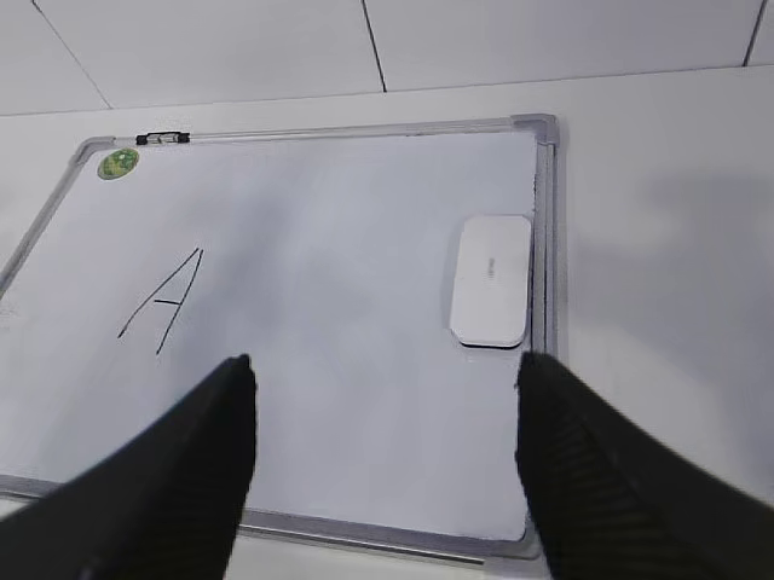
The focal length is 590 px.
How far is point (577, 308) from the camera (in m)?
0.51
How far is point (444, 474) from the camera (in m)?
0.44
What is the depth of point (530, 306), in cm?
49.9
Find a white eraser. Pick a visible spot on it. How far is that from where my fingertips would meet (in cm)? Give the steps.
Where the fingertips would meet: pixel (384, 392), depth: about 12.1 cm
White eraser: pixel (492, 260), depth: about 50.9 cm
Forward = object depth - fingertip depth = 50.9 - 12.1 = 38.8 cm
Right of the fingertips: about 9.0 cm
Down from the fingertips: about -3.2 cm
Distance = sqrt(forward^2 + right^2 + down^2) = sqrt(38.8^2 + 9.0^2 + (-3.2)^2) = 40.0 cm
